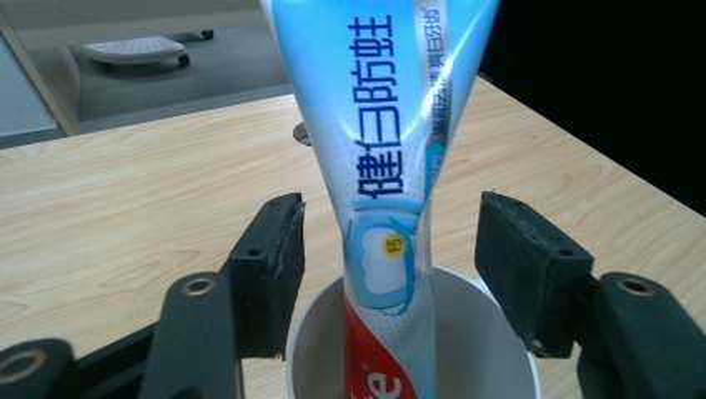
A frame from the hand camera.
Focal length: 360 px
Find a white cup and give the pixel. (325, 349)
What's the camera depth reading for the spot at (560, 88) (mm)? Roughly 1242 mm.
Where along the depth axis is the spot at (298, 82), counting from the camera (mm)? Roughly 93 mm.
Need depth of the toothpaste tube near (387, 192) from the camera. Measure in mm. Roughly 89 mm.
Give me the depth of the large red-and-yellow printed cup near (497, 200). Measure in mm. I can't spot any large red-and-yellow printed cup.
